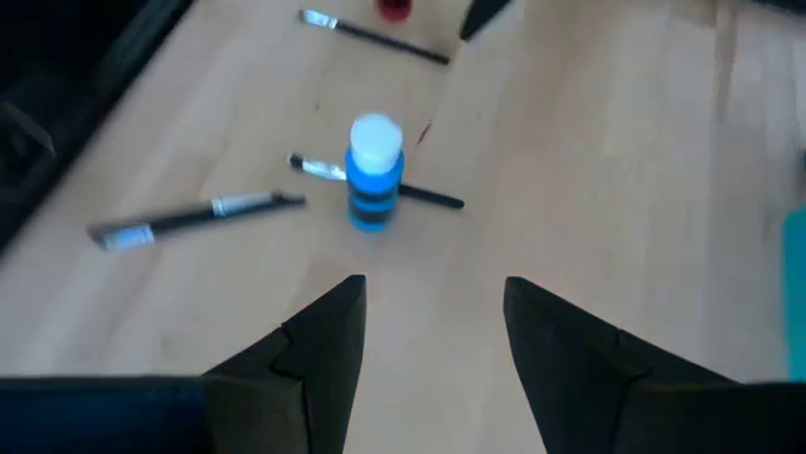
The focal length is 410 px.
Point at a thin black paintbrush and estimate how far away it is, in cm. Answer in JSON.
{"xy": [132, 233], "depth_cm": 27.9}
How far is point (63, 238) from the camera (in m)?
0.274
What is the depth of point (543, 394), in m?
0.084
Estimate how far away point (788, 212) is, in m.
0.336
